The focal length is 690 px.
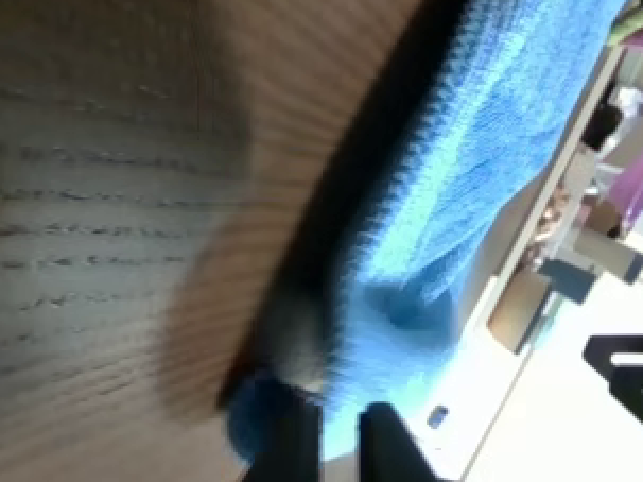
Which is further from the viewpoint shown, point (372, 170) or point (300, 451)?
point (372, 170)

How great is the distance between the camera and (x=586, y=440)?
3.061 m

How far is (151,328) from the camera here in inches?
4.27

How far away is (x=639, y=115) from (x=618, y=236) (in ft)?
2.261

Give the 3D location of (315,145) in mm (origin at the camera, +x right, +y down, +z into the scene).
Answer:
(-1, -18, 131)

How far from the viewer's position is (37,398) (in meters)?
0.089

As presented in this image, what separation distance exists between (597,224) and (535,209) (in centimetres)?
69.8

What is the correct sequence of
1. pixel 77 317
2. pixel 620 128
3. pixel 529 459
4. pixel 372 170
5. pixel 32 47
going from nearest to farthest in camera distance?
pixel 32 47
pixel 77 317
pixel 372 170
pixel 620 128
pixel 529 459

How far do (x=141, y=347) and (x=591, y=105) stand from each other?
4.031 feet

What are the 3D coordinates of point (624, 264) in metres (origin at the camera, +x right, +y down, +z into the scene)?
(0.772, 0.058, 1.748)

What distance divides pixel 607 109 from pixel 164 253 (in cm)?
138.8

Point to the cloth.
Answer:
[506, 126]

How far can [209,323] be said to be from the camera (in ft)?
0.423

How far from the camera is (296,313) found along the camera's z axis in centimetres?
17.6

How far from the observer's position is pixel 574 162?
132.2 centimetres

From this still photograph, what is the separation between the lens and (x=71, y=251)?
8.0cm

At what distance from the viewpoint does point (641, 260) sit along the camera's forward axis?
1.737 m

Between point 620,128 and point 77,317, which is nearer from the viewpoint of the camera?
point 77,317
